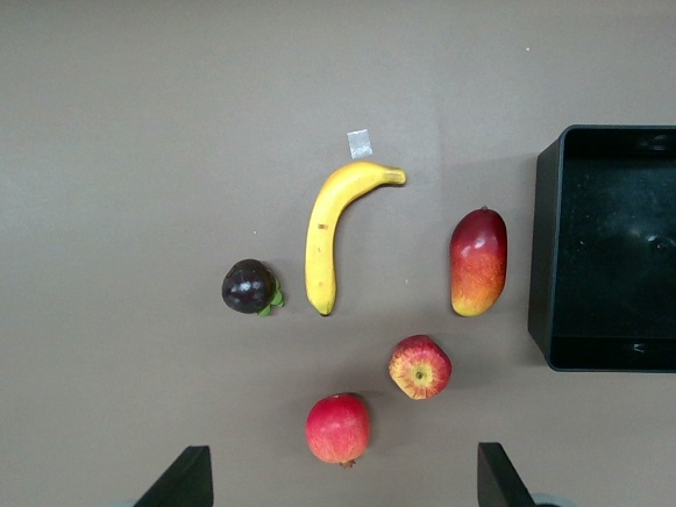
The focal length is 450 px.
Does aligning the hand with the apple at [420, 366] involve moving right? Yes or no? yes
how far do the fingers have to go forward to get to the banana at [357, 177]
I need it in centimetres. about 35.1 cm
Moving forward 60 cm along where it's aimed, does the hand stay short of the apple at [420, 366]? Yes or no? no
